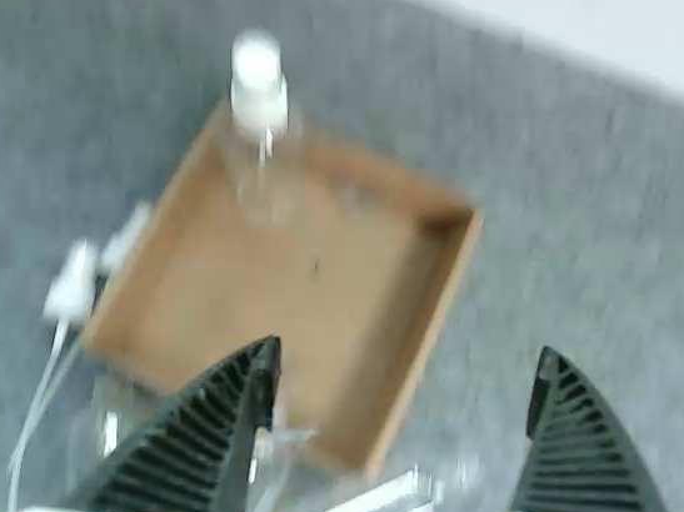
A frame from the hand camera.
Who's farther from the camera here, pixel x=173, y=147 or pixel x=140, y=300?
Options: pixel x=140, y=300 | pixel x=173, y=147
pixel x=173, y=147
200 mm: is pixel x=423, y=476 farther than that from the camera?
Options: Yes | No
Yes
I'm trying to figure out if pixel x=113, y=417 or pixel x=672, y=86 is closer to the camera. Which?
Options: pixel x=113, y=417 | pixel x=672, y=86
pixel x=113, y=417
